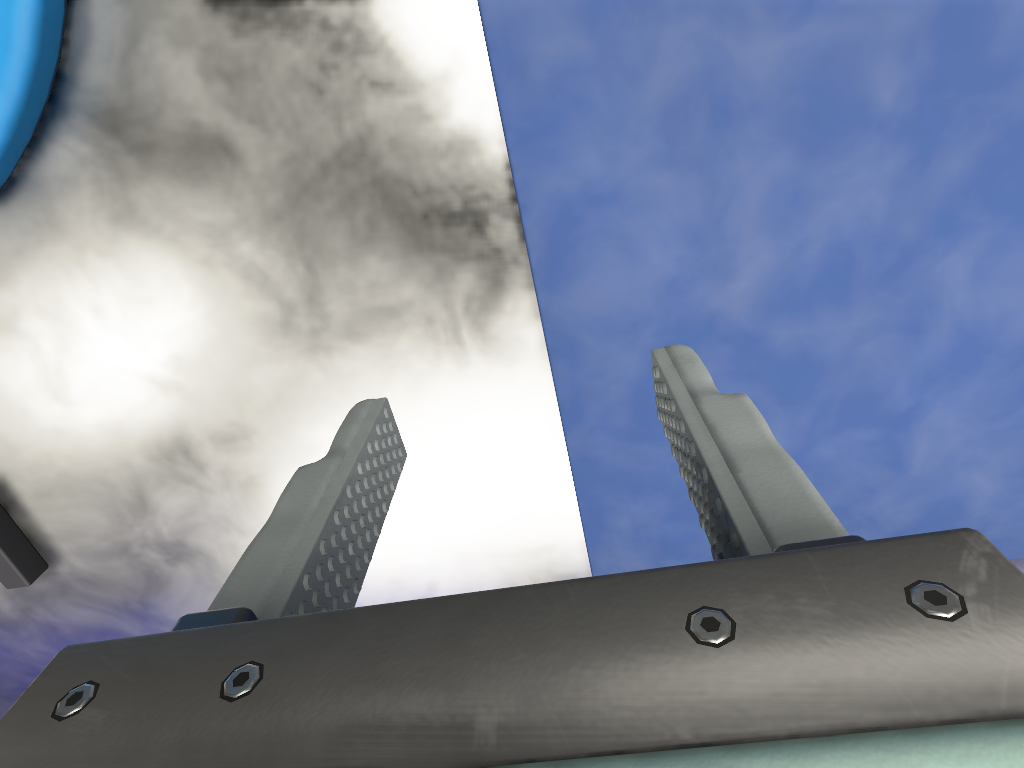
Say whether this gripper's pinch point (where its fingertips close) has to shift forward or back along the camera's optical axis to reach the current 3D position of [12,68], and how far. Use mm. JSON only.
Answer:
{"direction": "forward", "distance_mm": 97}

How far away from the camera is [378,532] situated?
12.9 cm

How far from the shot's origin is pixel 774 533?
0.262 ft

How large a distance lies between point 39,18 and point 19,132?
0.182ft

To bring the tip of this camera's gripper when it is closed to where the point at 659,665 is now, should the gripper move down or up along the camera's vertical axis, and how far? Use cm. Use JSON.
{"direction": "down", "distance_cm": 2.1}

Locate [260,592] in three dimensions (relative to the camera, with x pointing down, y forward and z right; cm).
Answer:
(3.4, 9.2, -4.1)

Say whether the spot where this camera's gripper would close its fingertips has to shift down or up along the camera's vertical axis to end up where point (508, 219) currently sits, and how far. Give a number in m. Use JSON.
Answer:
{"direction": "up", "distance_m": 0.093}

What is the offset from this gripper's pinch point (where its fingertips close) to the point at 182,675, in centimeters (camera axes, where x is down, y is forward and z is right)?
(2.8, -8.9, -4.1)

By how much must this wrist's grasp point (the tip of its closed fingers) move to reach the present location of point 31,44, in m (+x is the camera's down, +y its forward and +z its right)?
(-0.156, 0.095, -0.216)

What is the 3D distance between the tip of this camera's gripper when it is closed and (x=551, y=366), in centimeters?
17.3

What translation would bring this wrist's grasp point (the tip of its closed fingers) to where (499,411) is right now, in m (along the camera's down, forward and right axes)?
(0.012, 0.197, -0.011)

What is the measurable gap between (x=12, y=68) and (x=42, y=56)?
1.3cm

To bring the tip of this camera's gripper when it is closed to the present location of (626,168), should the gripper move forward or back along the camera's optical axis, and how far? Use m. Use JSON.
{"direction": "forward", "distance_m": 0.121}

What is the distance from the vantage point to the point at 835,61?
0.821 ft

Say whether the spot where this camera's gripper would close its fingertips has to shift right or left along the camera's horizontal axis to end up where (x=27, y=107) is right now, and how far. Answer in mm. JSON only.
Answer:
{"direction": "left", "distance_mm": 231}

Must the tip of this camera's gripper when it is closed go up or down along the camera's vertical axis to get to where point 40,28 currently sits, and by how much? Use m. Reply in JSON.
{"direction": "up", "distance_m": 0.163}

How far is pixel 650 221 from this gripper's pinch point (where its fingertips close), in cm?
17.2

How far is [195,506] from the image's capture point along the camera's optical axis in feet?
1.29

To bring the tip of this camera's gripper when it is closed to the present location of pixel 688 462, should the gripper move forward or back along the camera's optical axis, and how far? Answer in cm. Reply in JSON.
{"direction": "back", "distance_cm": 4.0}
